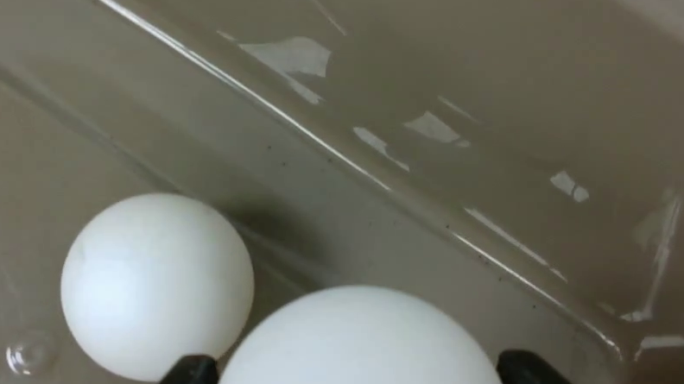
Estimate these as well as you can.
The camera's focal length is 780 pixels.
<question>Compare the depth of the spot at pixel (54, 57) and the spot at pixel (503, 371). Which is farther?</question>
<answer>The spot at pixel (54, 57)</answer>
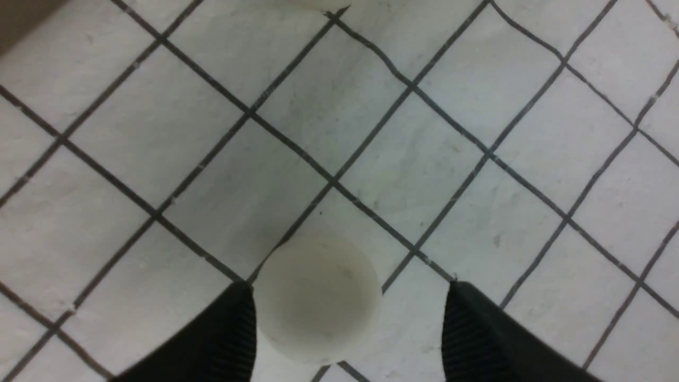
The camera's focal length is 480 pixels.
<question>Compare the depth of the spot at pixel (45, 228) and the ball at (317, 296). Which is farther?</question>
<answer>The spot at pixel (45, 228)</answer>
